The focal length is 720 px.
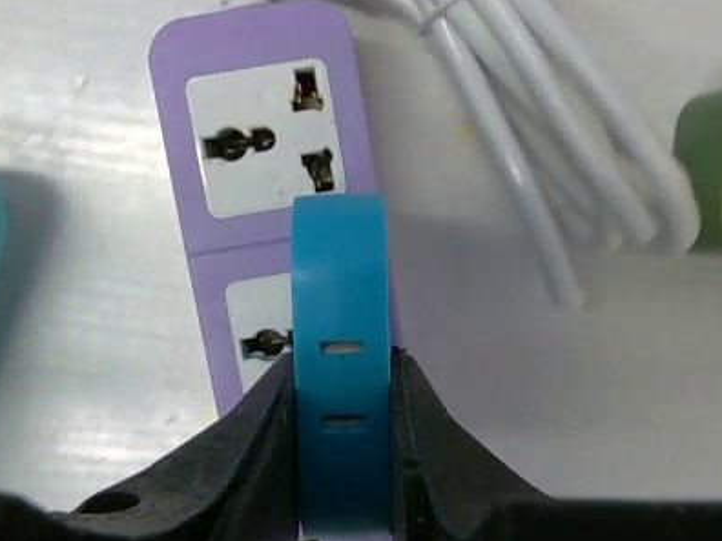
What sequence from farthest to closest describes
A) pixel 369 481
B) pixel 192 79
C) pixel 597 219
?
pixel 597 219
pixel 192 79
pixel 369 481

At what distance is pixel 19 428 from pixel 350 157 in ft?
0.40

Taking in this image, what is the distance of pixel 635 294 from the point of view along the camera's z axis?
0.686 feet

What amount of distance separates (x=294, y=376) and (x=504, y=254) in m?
0.10

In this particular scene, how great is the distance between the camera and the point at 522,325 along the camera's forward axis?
20.8 centimetres

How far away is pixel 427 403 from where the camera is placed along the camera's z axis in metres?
0.11

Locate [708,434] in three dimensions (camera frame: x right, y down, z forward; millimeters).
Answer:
(106, 50, 215)

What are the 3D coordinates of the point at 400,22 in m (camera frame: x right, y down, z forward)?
(0.011, -0.068, 0.198)

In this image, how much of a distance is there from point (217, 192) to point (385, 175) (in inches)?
2.11

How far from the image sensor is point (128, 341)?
0.20 m

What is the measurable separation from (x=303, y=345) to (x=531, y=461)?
0.396 ft

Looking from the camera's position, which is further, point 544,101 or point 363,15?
point 363,15

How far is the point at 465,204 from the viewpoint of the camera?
0.669 feet

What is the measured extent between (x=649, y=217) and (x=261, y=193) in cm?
9.6

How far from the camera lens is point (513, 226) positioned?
0.20 m

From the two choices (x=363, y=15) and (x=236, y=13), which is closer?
(x=236, y=13)

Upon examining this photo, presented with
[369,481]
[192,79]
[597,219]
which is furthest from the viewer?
[597,219]

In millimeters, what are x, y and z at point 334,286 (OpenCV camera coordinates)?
(-4, 3, 118)

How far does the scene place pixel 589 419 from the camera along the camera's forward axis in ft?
0.70

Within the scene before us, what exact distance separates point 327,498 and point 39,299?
128mm

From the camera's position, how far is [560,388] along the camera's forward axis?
21.1 cm

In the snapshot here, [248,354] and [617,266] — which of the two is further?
[617,266]

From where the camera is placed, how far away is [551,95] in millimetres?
171
